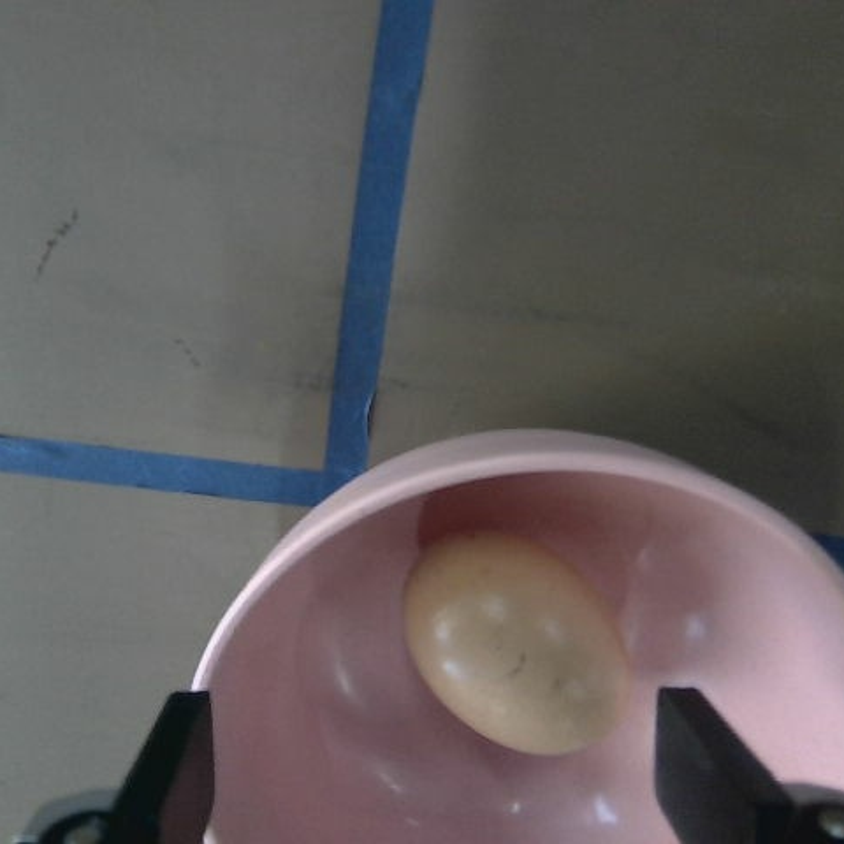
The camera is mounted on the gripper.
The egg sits 3.5 cm from the gripper's fingertips.
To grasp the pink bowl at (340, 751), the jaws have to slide left.
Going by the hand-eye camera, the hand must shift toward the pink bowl down.
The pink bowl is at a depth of 19.2 cm.
